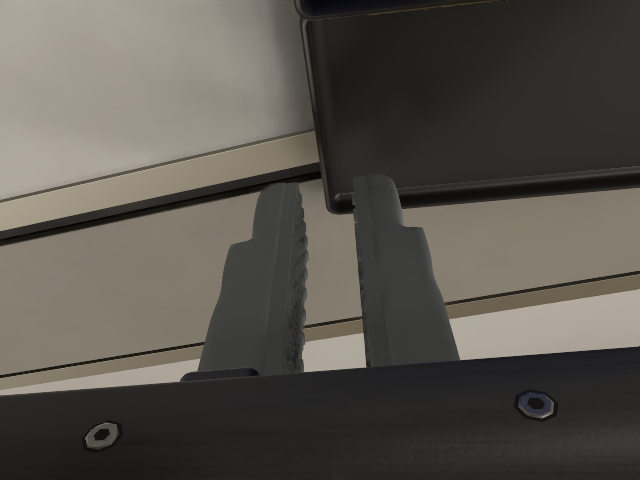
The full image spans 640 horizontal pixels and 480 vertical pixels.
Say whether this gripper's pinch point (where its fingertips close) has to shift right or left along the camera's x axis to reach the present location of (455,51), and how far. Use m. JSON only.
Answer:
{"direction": "right", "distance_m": 0.032}

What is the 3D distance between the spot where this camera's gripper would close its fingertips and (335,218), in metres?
0.049

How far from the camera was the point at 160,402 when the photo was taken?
7.6 cm

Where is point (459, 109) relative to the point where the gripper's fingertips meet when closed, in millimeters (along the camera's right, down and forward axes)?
(36, -28, 5)

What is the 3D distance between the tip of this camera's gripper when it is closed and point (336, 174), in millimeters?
26

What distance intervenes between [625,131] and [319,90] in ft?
0.296

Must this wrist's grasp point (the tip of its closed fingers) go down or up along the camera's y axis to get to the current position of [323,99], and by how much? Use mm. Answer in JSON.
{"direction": "up", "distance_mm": 30}

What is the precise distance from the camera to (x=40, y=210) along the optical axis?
0.665 ft

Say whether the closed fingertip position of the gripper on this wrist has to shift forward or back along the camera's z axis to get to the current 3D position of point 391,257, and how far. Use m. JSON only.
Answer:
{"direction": "back", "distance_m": 0.043}

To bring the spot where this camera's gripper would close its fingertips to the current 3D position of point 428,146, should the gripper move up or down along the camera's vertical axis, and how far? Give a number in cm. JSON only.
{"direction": "up", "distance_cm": 2.0}

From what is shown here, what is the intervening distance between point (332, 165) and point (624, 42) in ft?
0.272

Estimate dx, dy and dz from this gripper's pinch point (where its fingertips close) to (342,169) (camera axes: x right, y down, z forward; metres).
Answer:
(0.004, -0.014, 0.021)

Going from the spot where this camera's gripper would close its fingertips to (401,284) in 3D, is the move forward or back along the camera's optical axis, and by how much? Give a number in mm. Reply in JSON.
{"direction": "back", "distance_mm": 50}

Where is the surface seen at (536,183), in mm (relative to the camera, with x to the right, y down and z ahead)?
(67, -18, 190)

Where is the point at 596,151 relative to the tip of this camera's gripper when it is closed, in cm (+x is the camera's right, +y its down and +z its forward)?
(8.0, -1.9, 1.9)

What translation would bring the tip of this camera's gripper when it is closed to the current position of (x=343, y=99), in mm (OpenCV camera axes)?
(4, -30, 1)

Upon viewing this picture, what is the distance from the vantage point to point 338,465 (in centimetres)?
6.5

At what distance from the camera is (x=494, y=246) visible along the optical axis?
230 mm

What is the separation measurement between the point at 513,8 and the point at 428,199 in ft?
0.209

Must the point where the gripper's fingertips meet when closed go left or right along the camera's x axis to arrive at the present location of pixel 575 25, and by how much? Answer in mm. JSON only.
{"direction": "right", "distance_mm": 60}
